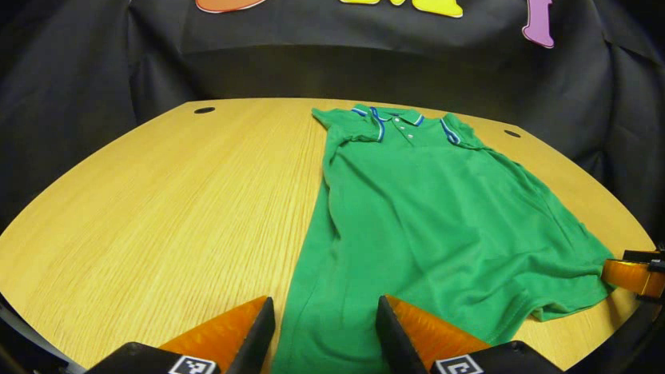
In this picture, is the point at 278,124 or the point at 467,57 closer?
the point at 278,124

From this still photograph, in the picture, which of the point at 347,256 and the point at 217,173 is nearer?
the point at 347,256

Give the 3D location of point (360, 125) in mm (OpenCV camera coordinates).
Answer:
(47, -121, 425)

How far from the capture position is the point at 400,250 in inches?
7.41

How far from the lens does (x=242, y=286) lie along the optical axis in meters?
0.157

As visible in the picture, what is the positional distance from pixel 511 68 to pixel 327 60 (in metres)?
0.542

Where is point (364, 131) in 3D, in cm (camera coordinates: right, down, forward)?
(5.1, -10.0, 39.3)

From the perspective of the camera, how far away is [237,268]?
170mm

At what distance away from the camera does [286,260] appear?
0.182 m

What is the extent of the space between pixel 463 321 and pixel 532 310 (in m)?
0.060

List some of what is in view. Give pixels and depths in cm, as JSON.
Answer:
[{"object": "wooden table", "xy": [141, 212], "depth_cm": 21.3}]

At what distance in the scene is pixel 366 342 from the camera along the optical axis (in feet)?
0.406

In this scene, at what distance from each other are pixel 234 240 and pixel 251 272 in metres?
0.040

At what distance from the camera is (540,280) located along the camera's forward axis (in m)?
0.145

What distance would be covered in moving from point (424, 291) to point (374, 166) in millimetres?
184

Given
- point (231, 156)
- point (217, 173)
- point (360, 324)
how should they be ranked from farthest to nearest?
1. point (231, 156)
2. point (217, 173)
3. point (360, 324)

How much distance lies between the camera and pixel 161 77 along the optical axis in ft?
1.938

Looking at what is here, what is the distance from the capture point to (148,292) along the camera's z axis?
0.136m
